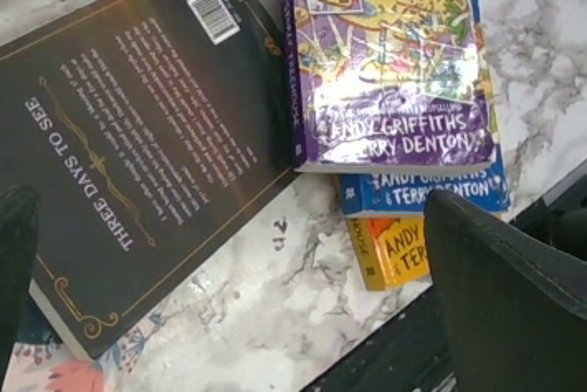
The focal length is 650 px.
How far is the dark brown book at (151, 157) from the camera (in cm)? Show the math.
Actual size ≈ 14.4 cm
Edges: (57, 19), (214, 249)
Size in the image = √((214 − 57)² + (249 − 19)²) = 278 px
Distance = focal length × actual size ÷ size in the image = 650 × 14.4 ÷ 278 = 33.7 cm
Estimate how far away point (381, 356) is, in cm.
43.3
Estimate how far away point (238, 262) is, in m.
0.391
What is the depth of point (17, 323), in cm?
13.6
